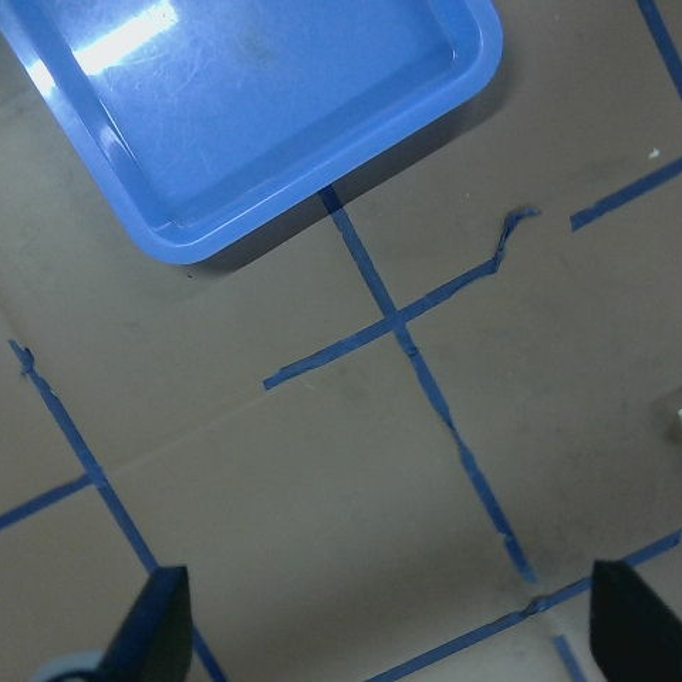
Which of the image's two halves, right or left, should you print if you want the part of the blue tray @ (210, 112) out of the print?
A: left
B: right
B

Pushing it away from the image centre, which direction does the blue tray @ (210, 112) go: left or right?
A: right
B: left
B

